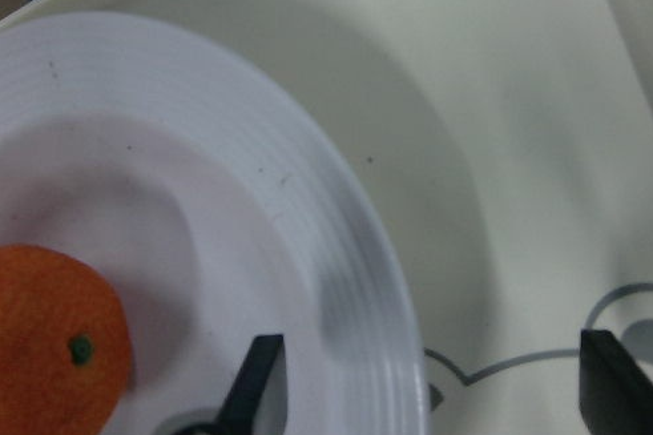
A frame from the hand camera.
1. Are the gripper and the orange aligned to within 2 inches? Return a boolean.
false
